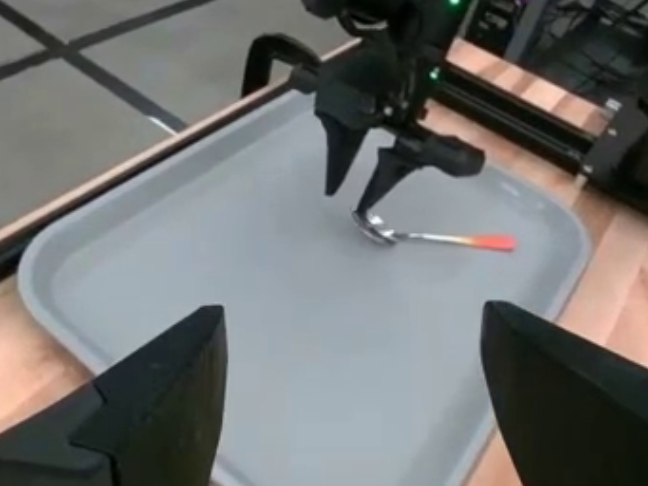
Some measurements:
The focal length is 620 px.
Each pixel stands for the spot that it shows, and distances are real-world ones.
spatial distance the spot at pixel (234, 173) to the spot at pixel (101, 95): 1618mm.
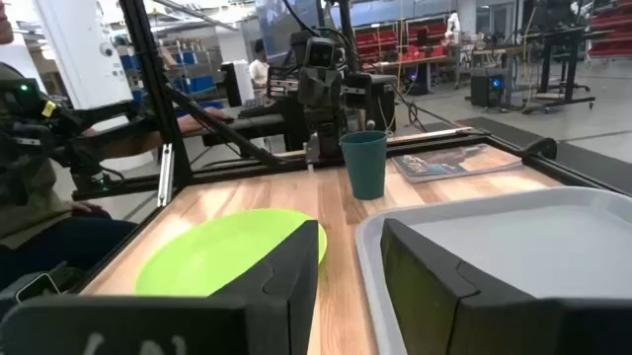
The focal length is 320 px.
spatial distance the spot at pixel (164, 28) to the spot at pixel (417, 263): 4867mm.
